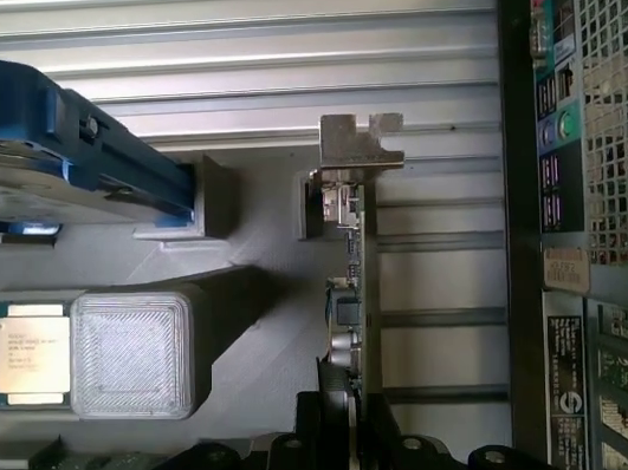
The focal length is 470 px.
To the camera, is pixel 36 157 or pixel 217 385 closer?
pixel 36 157

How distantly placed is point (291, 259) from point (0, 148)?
15.7 centimetres

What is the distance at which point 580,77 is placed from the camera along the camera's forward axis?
186 millimetres

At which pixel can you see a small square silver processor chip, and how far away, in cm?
(31, 353), 22.6 cm

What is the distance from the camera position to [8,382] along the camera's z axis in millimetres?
226

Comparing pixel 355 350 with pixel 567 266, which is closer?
pixel 355 350

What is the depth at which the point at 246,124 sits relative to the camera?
24.9 cm

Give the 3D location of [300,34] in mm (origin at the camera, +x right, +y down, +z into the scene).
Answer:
(-7, -109, 250)

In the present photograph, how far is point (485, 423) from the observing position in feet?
0.79

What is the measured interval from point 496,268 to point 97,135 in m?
0.20

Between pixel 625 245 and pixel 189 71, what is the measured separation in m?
0.22

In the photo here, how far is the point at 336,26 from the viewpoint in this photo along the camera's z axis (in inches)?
9.84

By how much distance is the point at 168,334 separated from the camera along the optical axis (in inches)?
3.92

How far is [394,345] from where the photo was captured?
24.3cm

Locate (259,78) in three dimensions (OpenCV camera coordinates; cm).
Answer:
(-3.0, -8.5, 25.0)

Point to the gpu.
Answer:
(360, 282)

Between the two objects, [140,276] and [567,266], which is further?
[140,276]

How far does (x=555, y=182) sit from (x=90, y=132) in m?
0.19

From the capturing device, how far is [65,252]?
244mm
